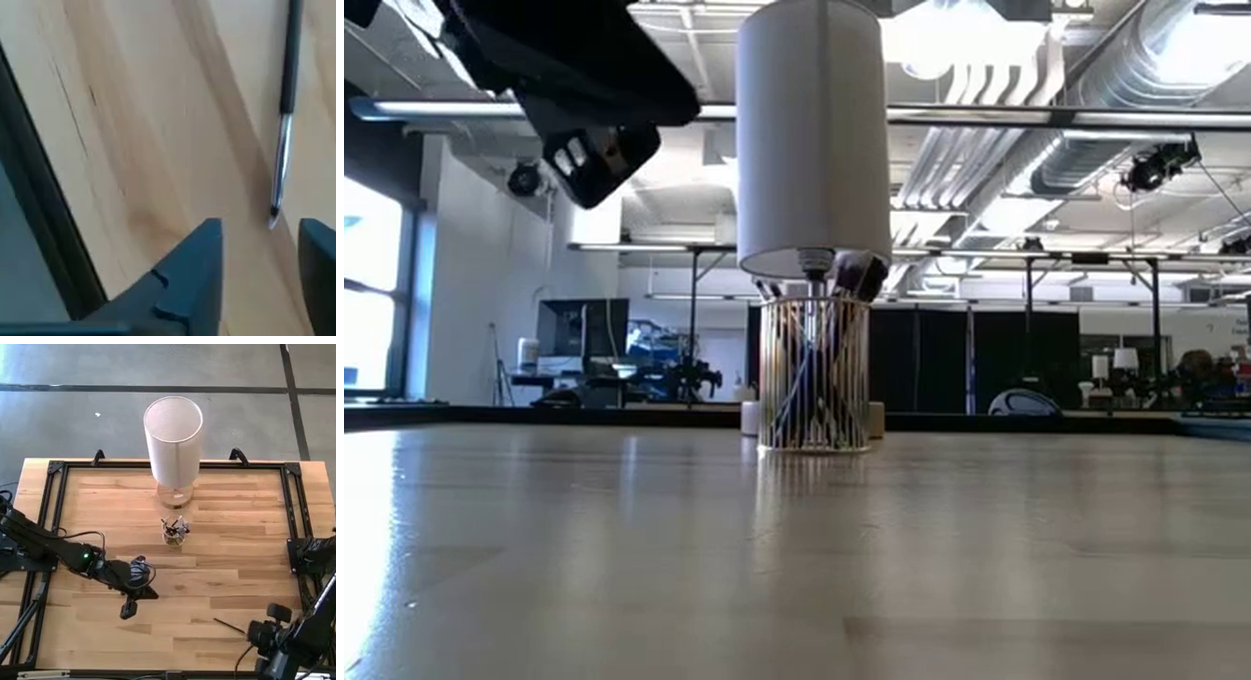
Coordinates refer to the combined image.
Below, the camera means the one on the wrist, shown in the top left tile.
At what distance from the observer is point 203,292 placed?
7.0 centimetres

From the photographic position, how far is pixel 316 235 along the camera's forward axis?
0.298 ft

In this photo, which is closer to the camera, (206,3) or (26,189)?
(206,3)

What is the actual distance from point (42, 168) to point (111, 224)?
0.042 m

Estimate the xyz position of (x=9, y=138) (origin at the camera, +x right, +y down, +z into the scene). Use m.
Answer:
(-0.074, -0.014, 0.211)

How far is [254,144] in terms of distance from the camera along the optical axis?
0.191m

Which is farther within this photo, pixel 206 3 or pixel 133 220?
pixel 133 220

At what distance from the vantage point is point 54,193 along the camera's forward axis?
21.1 centimetres

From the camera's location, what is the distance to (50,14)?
7.79 inches

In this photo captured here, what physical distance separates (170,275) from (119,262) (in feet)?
0.465

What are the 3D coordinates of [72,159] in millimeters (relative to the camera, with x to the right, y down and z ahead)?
(-44, -4, 207)

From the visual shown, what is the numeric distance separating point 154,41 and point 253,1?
48 mm

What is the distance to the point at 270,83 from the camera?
0.608 feet

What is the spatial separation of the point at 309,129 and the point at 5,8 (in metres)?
0.150

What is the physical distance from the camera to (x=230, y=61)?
18.7cm

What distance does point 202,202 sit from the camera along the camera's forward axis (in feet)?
0.653
